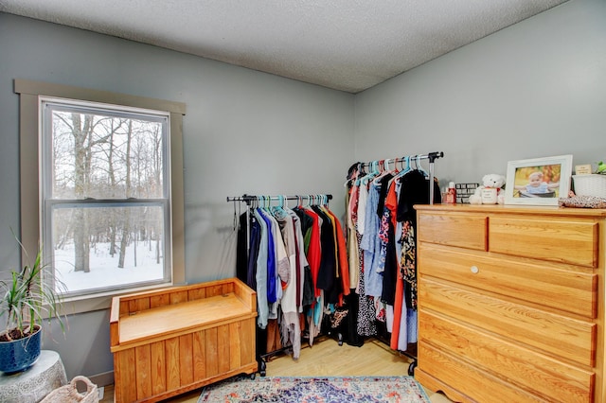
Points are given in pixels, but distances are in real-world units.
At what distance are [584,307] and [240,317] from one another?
1.90 metres

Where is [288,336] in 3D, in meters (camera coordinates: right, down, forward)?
(-0.13, 1.16, 2.51)

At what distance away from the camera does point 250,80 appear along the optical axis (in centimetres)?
269

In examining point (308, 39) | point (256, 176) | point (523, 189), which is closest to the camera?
point (523, 189)

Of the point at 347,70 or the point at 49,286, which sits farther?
the point at 347,70

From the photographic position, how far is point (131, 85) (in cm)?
219

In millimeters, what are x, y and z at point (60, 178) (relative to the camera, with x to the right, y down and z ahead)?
(-1696, -162, 2037)

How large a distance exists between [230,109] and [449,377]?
2.62m

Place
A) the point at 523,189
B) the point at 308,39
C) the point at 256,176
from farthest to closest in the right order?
the point at 256,176, the point at 308,39, the point at 523,189

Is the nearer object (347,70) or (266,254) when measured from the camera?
(266,254)

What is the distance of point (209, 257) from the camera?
8.22 ft

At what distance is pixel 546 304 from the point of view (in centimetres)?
145

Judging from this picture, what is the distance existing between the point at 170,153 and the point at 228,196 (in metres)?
0.58

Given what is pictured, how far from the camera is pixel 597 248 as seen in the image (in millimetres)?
1294

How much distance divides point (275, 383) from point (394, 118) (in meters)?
2.54

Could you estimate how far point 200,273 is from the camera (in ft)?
8.09

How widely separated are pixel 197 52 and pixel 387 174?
73.0 inches

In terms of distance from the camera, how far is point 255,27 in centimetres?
205

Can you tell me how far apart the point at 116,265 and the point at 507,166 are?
2.90 m

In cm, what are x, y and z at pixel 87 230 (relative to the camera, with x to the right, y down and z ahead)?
(-156, 21, 212)

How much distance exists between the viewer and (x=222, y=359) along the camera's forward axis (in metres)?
2.02

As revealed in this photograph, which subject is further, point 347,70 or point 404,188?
point 347,70

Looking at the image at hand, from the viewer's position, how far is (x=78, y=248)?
209cm
